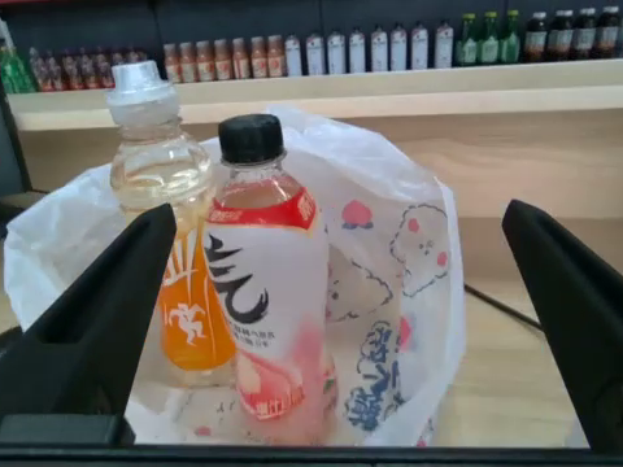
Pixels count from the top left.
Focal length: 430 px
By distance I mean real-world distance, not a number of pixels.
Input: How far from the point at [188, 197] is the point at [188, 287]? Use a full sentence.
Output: The vector from the point at [188, 287] to the point at [188, 197] has a length of 0.065 meters.
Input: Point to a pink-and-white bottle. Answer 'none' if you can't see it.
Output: [268, 299]
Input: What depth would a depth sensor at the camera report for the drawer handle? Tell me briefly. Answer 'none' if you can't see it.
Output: none
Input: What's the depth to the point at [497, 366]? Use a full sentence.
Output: In camera coordinates, the point at [497, 366] has a depth of 0.326 meters.
